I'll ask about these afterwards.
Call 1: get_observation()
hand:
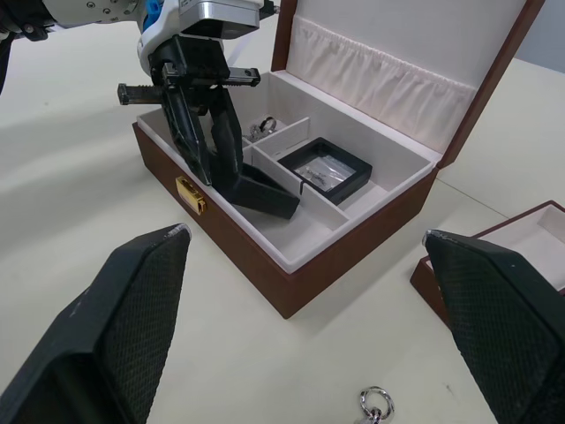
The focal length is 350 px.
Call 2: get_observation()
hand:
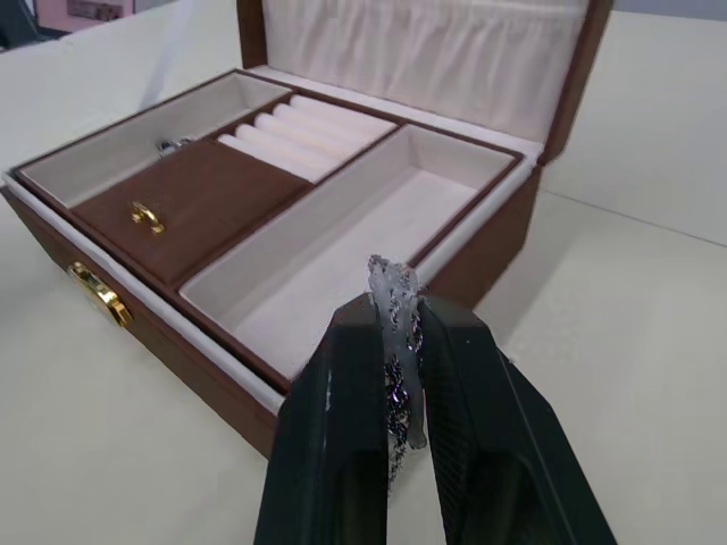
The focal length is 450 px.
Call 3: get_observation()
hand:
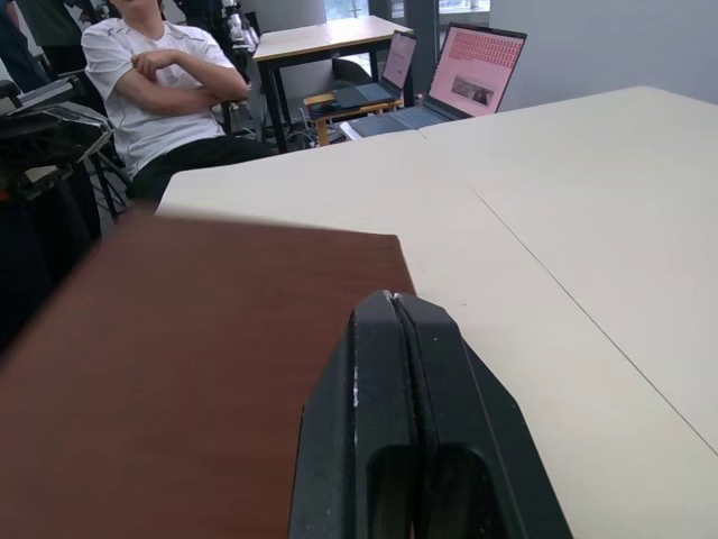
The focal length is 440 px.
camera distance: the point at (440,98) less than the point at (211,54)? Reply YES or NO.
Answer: YES
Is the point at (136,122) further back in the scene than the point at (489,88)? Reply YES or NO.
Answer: YES
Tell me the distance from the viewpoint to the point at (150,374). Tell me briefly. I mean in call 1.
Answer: 7.4 centimetres.
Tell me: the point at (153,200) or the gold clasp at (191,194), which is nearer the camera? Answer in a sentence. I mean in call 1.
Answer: The gold clasp at (191,194) is closer to the camera.
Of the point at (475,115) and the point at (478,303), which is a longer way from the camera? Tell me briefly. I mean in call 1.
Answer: Probably the point at (475,115).
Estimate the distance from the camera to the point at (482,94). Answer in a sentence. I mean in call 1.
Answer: I'd say 25.2 centimetres.
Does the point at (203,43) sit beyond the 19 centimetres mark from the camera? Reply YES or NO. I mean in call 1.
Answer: YES
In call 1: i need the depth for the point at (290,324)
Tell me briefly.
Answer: Roughly 24.4 centimetres from the viewpoint.
